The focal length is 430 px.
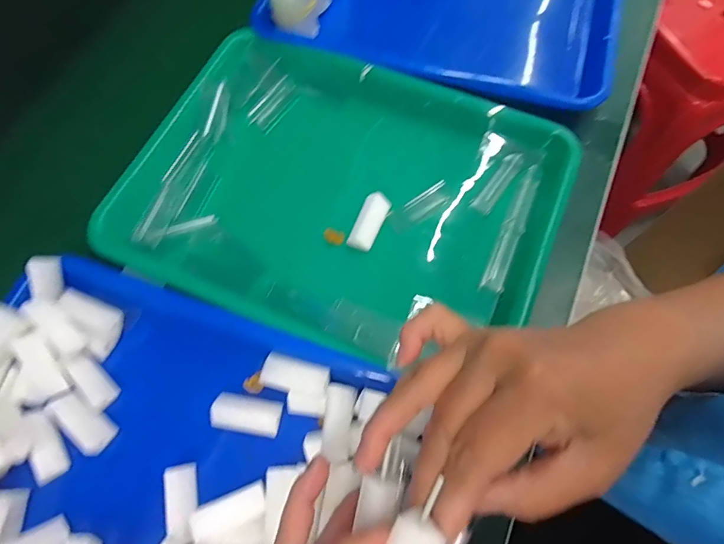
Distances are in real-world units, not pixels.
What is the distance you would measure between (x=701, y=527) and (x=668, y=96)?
2.928 feet

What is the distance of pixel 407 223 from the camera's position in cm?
36.1

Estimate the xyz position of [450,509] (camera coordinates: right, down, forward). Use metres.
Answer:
(0.035, 0.093, 0.170)

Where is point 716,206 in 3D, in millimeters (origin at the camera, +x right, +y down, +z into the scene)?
(524, -97, 641)

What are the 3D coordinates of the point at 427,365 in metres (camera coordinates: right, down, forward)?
(0.031, 0.044, 0.204)

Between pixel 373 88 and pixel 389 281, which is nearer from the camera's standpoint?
pixel 389 281

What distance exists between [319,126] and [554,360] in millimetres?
304

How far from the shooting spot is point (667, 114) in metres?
0.849

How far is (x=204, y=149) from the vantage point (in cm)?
38.2

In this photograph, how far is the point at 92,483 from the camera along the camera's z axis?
290mm

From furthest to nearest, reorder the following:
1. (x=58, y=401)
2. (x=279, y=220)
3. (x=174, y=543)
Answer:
(x=279, y=220), (x=58, y=401), (x=174, y=543)

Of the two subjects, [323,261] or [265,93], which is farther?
[265,93]

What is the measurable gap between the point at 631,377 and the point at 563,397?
0.037 metres

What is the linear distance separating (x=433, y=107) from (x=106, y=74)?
1.737 ft

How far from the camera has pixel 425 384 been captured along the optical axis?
0.657 feet

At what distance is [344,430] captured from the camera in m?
0.276

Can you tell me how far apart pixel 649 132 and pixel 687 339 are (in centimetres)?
88.0

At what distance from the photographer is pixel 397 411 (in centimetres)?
20.0

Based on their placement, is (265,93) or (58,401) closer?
(58,401)

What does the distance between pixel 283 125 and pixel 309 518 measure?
31.9 centimetres

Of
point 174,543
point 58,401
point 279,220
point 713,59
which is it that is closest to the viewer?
point 174,543

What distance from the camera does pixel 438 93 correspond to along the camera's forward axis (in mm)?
380

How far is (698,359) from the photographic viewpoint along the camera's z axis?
203 millimetres
